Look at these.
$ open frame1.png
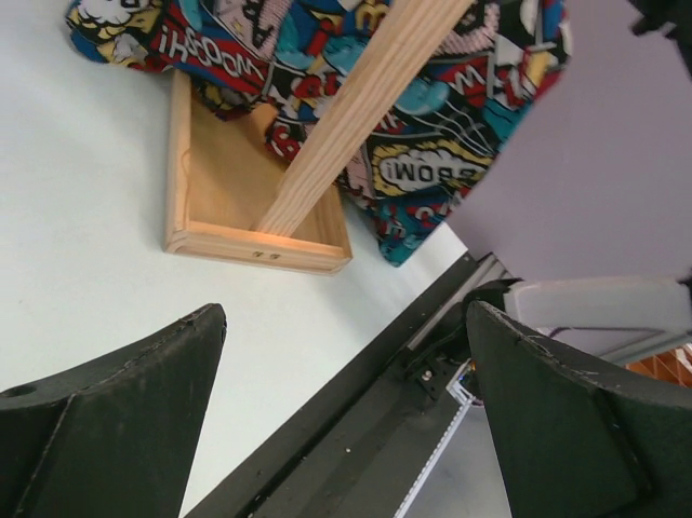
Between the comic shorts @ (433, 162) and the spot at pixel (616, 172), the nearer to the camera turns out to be the comic shorts @ (433, 162).
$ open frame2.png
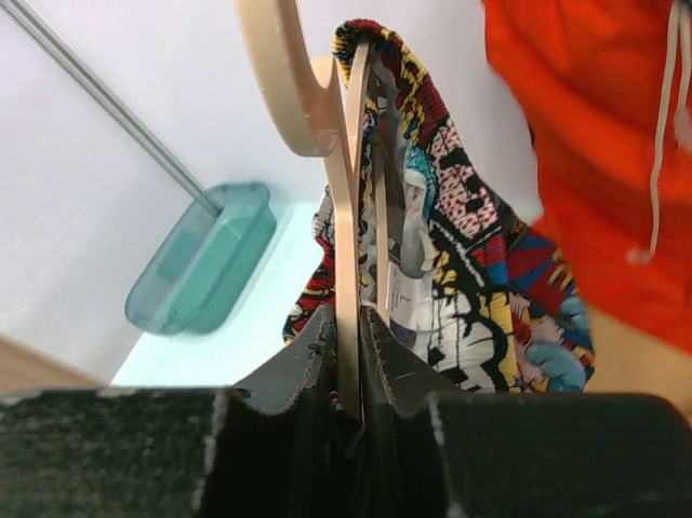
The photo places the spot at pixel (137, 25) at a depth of 27 inches.
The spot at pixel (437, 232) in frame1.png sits 33 inches from the camera.
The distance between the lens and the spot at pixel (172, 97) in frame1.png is 24 inches.
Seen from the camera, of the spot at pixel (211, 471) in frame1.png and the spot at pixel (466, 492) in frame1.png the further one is the spot at pixel (466, 492) in frame1.png.
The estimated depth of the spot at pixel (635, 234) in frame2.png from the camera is 18 inches.
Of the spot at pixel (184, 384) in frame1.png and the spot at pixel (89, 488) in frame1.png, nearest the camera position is the spot at pixel (89, 488) in frame1.png.
